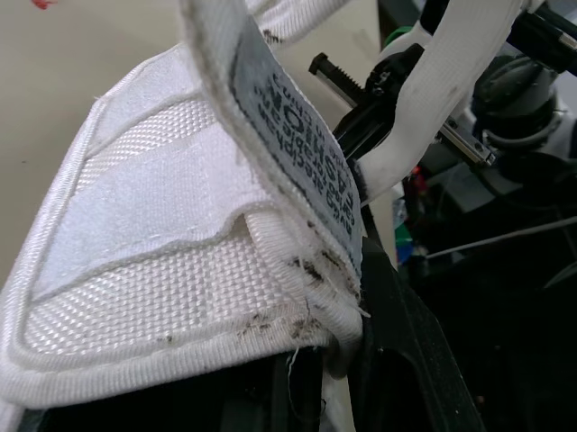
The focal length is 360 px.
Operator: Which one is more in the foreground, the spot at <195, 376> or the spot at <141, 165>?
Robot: the spot at <195, 376>
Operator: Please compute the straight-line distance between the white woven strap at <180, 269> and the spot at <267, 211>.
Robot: 1.7 cm
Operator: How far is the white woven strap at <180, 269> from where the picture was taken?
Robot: 5.8 cm
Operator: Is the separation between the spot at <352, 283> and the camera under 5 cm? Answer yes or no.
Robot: no
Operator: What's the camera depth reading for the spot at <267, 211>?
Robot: 5.7 cm
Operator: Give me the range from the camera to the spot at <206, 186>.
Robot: 6.5 cm
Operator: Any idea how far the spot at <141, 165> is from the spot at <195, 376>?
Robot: 5.0 cm
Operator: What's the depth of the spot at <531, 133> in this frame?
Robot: 30.8 cm
